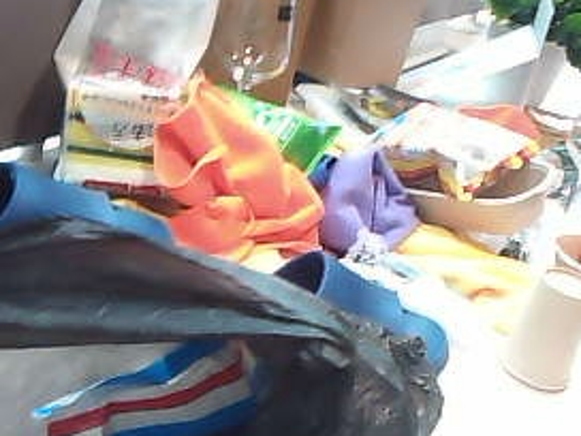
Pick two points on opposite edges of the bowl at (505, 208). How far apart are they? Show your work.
Actual size ≈ 14.9 cm
Edges: (421, 220), (550, 191)
Size in pixels = sqrt((550 - 421)^2 + (220 - 191)^2) = 132 px
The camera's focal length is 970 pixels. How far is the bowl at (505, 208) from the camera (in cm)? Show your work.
Distance from the camera = focal length * actual size / size in pixels = 970 * 14.9 / 132 = 109.5 cm
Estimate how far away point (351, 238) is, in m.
0.995
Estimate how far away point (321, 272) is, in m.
0.831
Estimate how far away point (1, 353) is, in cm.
40.0
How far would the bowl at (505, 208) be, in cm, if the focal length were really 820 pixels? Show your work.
Distance from the camera = focal length * actual size / size in pixels = 820 * 14.9 / 132 = 92.6 cm
